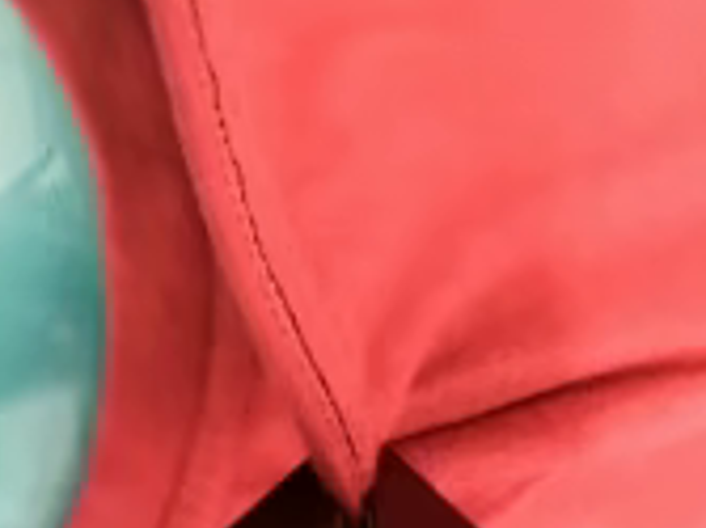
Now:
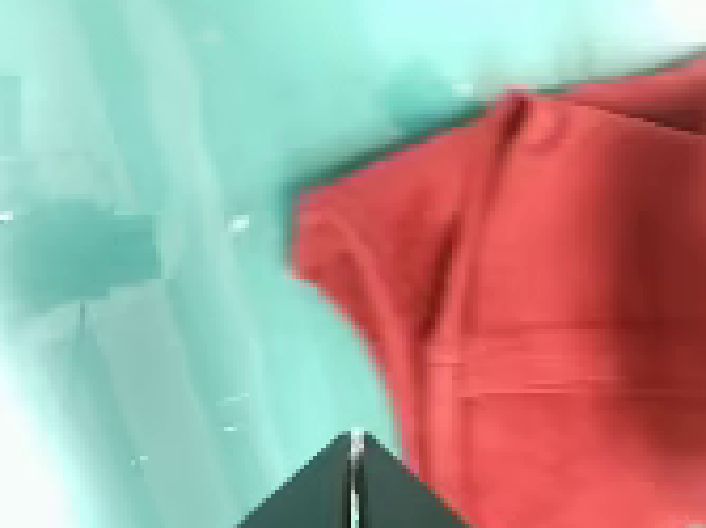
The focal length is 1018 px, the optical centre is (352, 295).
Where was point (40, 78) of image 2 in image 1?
out of view
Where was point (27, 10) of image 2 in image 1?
out of view
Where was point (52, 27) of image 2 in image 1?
out of view
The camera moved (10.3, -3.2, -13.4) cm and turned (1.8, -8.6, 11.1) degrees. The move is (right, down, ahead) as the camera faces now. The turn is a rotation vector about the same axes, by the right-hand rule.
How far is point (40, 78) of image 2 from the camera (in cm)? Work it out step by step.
In image 1: out of view, so can't triangulate
Depth by eye ≈ 33.2 cm
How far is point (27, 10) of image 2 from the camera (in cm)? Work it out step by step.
In image 1: out of view, so can't triangulate
Depth by eye ≈ 32.8 cm
